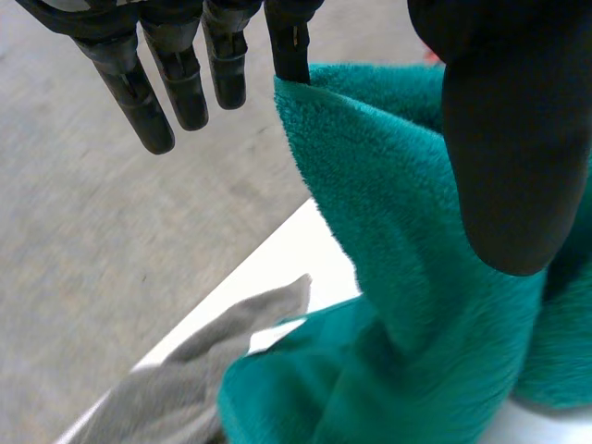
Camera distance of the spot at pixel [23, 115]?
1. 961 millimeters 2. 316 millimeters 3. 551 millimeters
3. 551 millimeters

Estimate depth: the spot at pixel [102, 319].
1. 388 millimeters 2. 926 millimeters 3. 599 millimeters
3. 599 millimeters

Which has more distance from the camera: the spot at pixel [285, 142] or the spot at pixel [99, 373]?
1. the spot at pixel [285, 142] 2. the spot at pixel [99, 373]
1. the spot at pixel [285, 142]

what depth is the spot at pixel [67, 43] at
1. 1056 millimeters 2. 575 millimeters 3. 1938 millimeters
2. 575 millimeters

